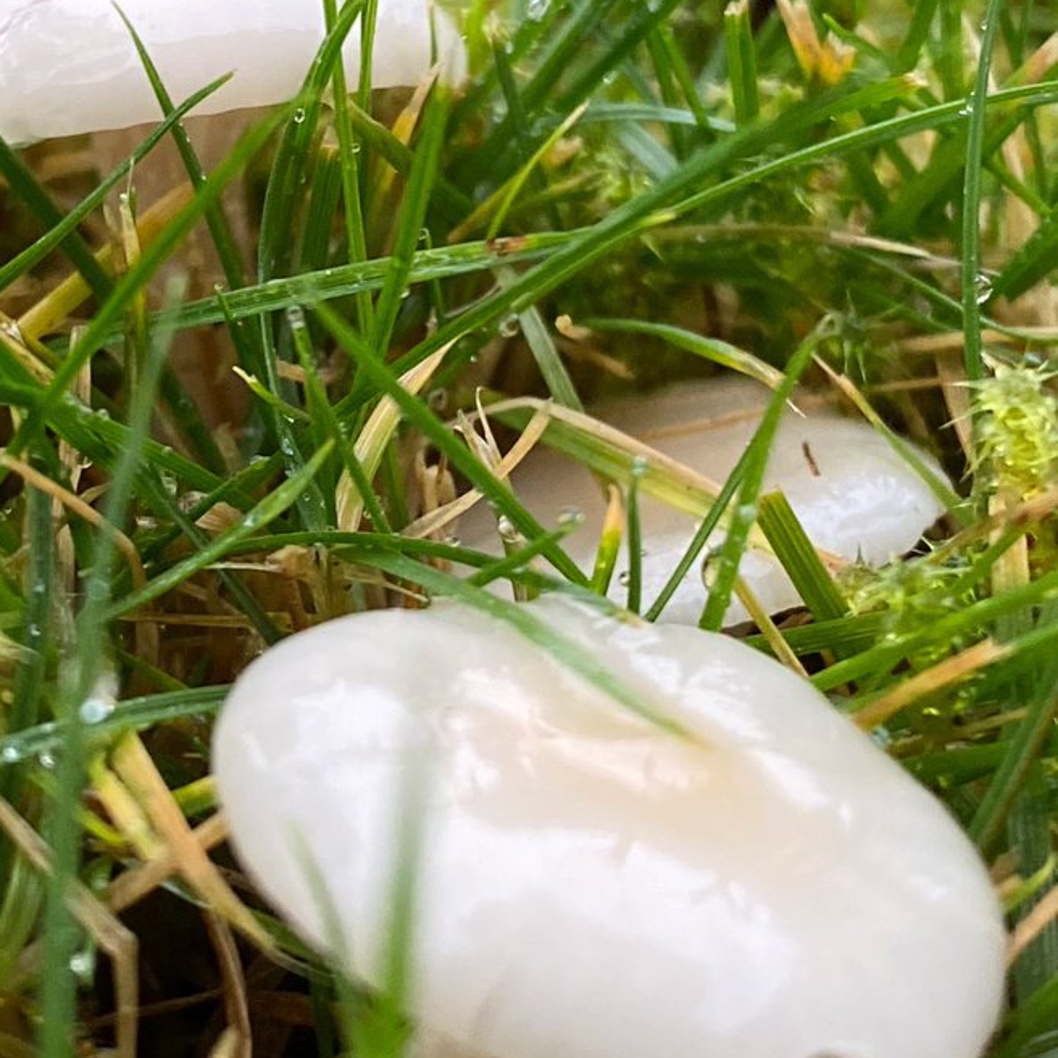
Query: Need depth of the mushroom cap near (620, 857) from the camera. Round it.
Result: 11 cm
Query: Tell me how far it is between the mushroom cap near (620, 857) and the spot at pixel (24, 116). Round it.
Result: 7 cm
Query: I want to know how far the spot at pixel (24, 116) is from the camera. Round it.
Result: 15 cm
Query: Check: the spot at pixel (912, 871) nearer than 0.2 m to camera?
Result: yes
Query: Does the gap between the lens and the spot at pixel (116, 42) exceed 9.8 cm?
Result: yes
